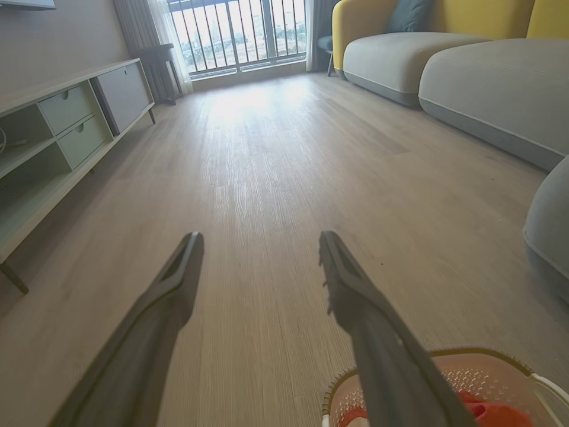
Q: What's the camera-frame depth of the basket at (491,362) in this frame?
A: about 0.432 m
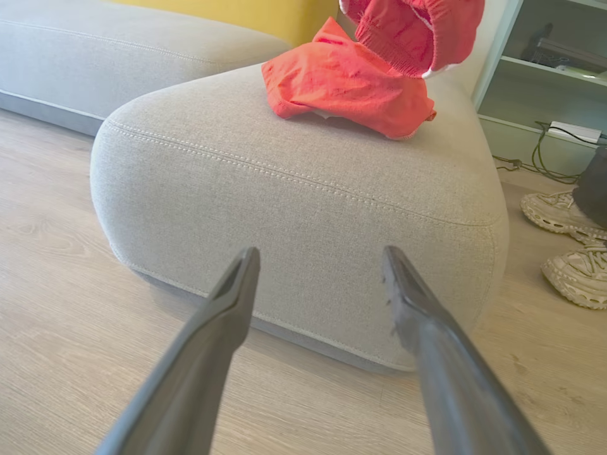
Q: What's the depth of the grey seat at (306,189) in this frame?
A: about 0.340 m
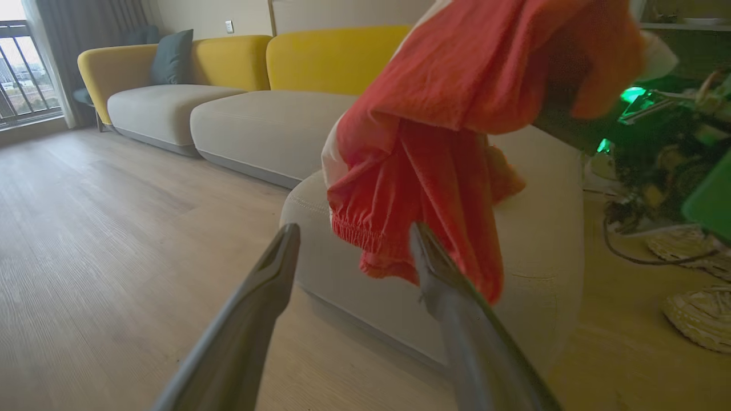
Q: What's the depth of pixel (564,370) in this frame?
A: about 0.587 m
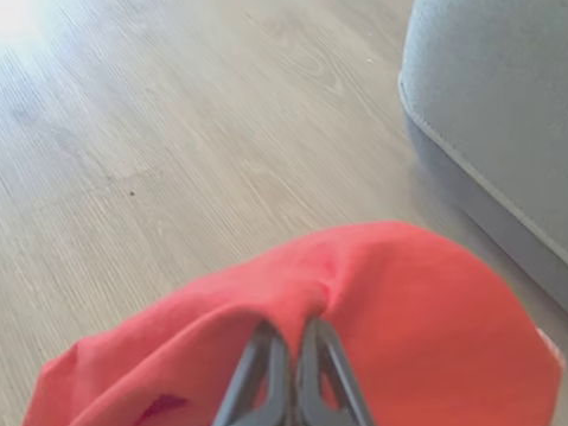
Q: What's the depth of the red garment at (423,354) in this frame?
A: about 0.120 m
